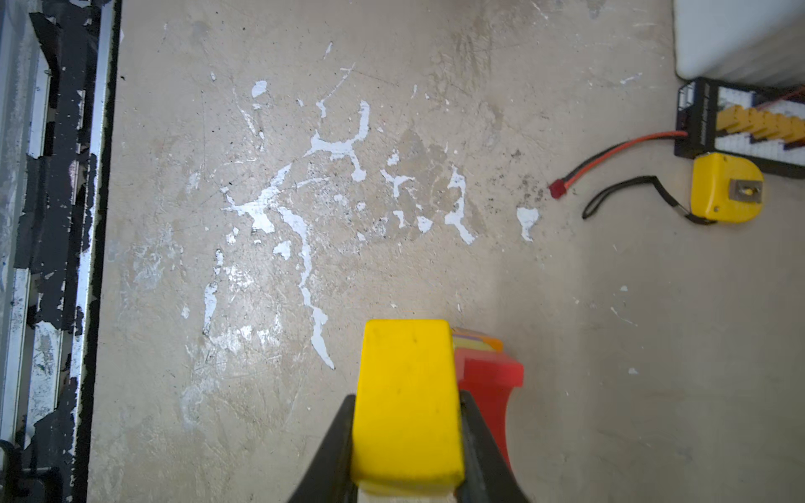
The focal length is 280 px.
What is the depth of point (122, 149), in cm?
25.2
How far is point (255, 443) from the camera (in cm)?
24.2
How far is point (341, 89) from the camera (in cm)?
26.6
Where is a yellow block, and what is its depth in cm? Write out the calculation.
Pixel: (406, 421)
Endpoints: (355, 407), (459, 407)
Span in the image = 459 - 355 = 104 px
True span ≈ 3.0 cm
Distance = focal length * true span / span in the image = 280 * 3.0 / 104 = 8.1 cm
